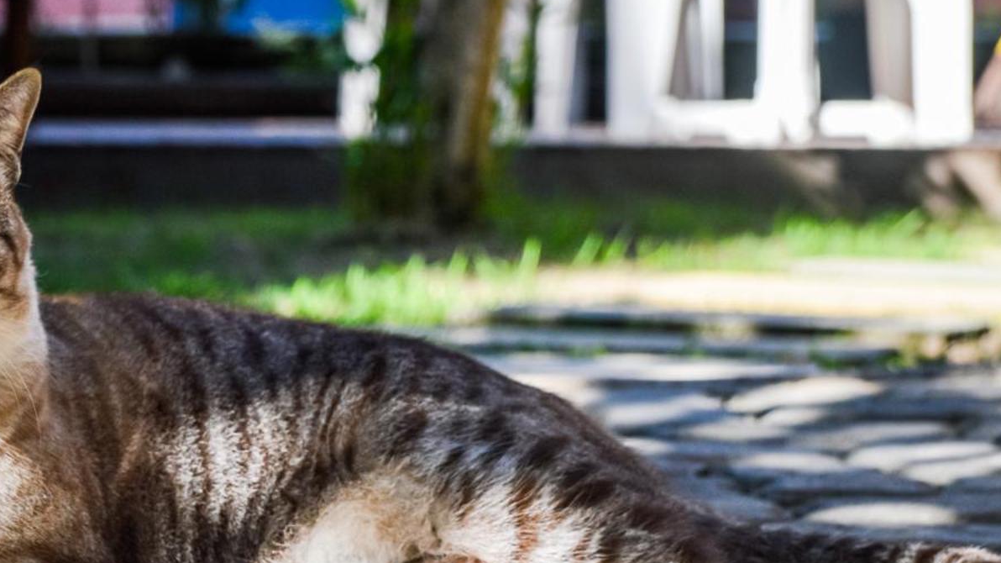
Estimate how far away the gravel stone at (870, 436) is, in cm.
428.5
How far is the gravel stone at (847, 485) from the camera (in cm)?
378.5
